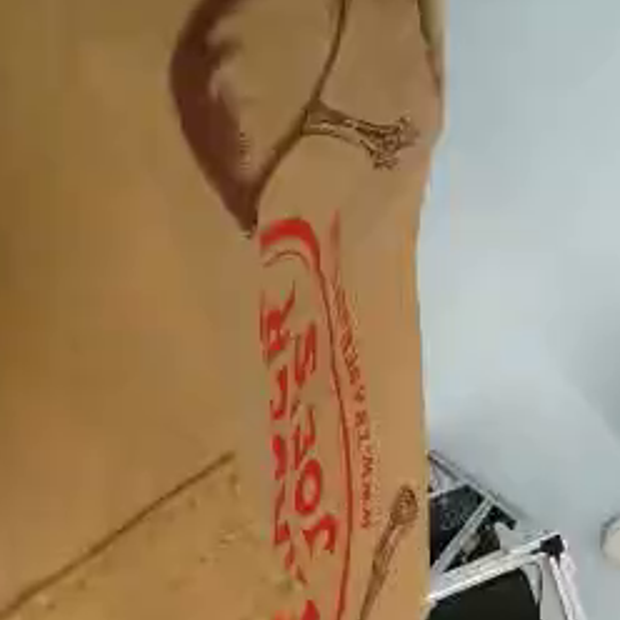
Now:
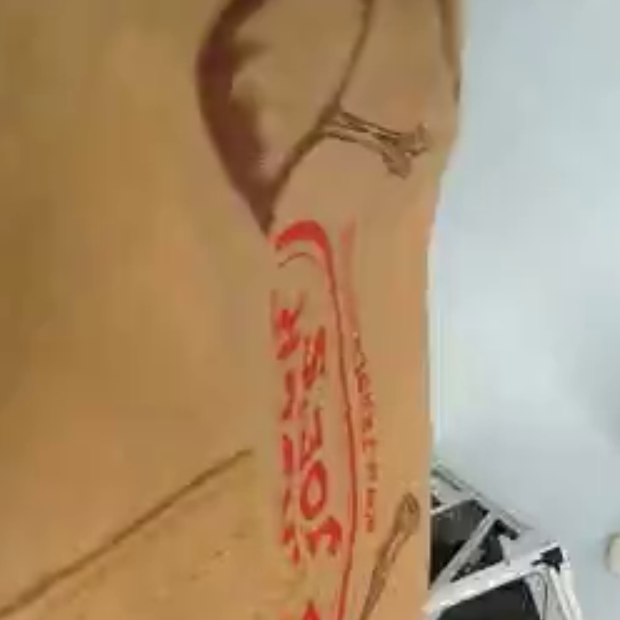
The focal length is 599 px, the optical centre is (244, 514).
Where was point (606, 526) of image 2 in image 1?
[602, 511]
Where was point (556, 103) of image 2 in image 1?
[548, 73]
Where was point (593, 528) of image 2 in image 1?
[590, 514]
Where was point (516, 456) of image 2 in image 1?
[509, 442]
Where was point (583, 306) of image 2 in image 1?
[577, 286]
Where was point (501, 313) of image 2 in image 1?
[492, 294]
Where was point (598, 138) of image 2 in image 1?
[592, 110]
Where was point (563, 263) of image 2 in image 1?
[556, 241]
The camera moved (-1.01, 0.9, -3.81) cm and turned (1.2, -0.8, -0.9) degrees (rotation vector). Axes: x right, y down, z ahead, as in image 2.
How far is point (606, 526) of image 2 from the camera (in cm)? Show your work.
In image 1: (602, 511)
Lens distortion: small
With the camera's turn undone = (602, 511) rotated by (-1.2, 0.8, 0.9) degrees = (613, 529)
Disparity in x = 613 - 606 = 7 px, too small to triangulate
Estimated depth ≈ 128.2 cm
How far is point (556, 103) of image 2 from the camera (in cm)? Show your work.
In image 1: (548, 73)
Lens distortion: small
With the camera's turn undone = (548, 73) rotated by (-1.2, 0.8, 0.9) degrees = (561, 94)
Disparity in y = 94 - 103 = -9 px, too small to triangulate
Estimated depth ≈ 105.4 cm
